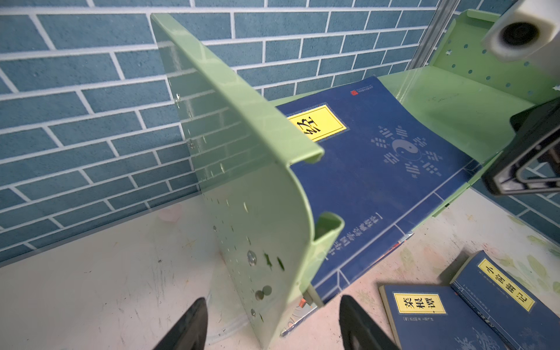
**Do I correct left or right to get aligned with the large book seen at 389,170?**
Right.

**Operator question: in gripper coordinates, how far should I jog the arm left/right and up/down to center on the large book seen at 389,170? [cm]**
The sideways and vertical offset from the gripper's axis to the large book seen at 389,170 is 8.9 centimeters right and 3.5 centimeters up.

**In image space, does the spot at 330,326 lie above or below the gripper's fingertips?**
In the shot, the spot at 330,326 is below the gripper's fingertips.

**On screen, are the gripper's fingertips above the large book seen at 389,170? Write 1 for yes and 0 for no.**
0.

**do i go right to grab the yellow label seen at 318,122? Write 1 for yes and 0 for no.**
1

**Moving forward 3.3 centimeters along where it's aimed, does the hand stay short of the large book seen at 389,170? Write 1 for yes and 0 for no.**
1

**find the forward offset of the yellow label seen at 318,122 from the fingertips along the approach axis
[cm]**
It's 11.3 centimeters.

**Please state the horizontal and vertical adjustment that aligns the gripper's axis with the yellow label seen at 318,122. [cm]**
The gripper should go 4.1 centimeters right and 6.2 centimeters up.

